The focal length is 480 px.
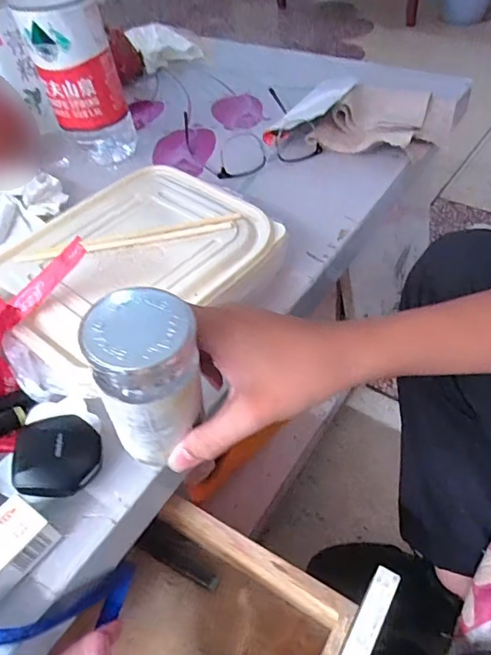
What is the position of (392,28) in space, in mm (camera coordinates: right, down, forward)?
(637, -1278, 2076)

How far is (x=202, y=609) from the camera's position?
1.358ft

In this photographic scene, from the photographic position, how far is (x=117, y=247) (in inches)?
17.24

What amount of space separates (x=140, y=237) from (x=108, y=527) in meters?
0.246

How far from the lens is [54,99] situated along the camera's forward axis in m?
0.566

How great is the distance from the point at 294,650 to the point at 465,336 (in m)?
0.305

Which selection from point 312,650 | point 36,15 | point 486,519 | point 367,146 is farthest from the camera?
point 367,146

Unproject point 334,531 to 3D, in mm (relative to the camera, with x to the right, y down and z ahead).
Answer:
(133, 304, 689)

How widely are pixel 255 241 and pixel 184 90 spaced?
43.6cm

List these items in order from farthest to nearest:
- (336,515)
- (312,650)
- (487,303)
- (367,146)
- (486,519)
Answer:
(336,515), (367,146), (486,519), (312,650), (487,303)

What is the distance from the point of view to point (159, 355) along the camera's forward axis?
239 mm

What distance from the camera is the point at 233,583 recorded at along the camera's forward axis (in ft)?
1.401

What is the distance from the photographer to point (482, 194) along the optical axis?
1.401 metres

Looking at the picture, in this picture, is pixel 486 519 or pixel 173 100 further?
pixel 173 100

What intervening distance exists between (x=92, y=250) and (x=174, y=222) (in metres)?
0.076

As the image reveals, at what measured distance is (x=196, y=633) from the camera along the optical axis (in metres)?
0.402

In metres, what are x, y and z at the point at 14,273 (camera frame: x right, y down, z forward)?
(-0.190, -0.043, 0.423)

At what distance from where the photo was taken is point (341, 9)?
2.043 m

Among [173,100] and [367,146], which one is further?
[173,100]

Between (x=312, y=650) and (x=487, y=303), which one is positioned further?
(x=312, y=650)

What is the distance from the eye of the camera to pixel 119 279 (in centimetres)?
41.0

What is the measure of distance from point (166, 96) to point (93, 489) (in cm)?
60.7

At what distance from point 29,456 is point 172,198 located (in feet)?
0.883
